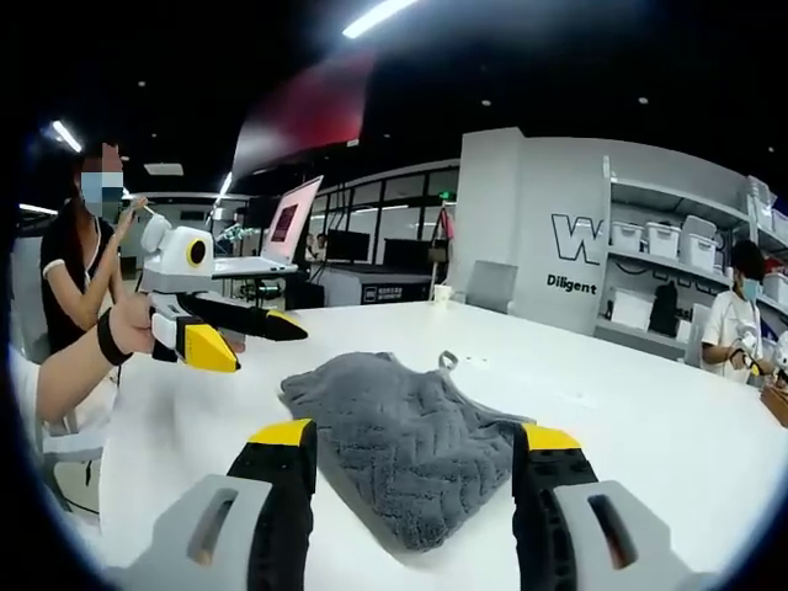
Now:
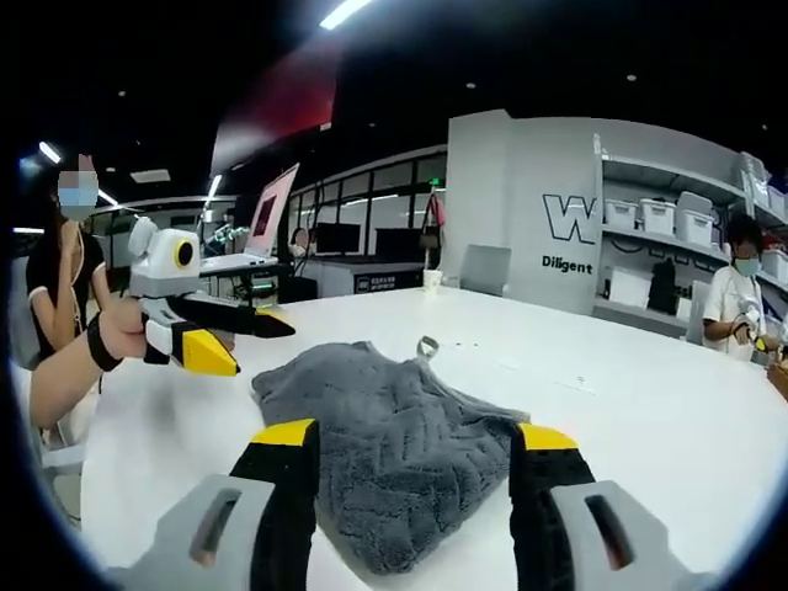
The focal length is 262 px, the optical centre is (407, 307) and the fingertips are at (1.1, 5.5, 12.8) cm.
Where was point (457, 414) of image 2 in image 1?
[474, 418]
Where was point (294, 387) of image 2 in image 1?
[330, 390]
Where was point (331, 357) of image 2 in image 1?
[361, 365]
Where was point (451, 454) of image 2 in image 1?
[471, 451]
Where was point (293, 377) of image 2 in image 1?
[328, 381]
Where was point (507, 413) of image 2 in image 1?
[517, 418]
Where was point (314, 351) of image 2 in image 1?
[343, 359]
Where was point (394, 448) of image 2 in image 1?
[427, 444]
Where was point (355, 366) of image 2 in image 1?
[383, 374]
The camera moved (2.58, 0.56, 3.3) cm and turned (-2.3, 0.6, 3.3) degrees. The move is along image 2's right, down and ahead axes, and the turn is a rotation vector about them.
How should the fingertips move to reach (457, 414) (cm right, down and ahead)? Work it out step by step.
Same point in image 1: (474, 418)
Lens distortion: too large to triangulate
Depth by eye ≈ 19.4 cm
Right of the camera ≈ 4.0 cm
Down from the camera ≈ 8.6 cm
Offset = (right, down, depth) − fingertips = (4.0, 8.6, 19.4) − (1.1, 5.5, 12.8) = (2.9, 3.1, 6.6) cm
If I closed now, would that point be between the fingertips? no
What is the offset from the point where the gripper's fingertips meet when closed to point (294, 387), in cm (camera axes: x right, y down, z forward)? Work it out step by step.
Same point in image 1: (330, 390)
Lens distortion: too large to triangulate
Depth by eye ≈ 20.2 cm
Right of the camera ≈ -9.6 cm
Down from the camera ≈ 6.9 cm
Offset = (right, down, depth) − fingertips = (-9.6, 6.9, 20.2) − (1.1, 5.5, 12.8) = (-10.7, 1.4, 7.4) cm
If I closed now, would that point be between the fingertips? no
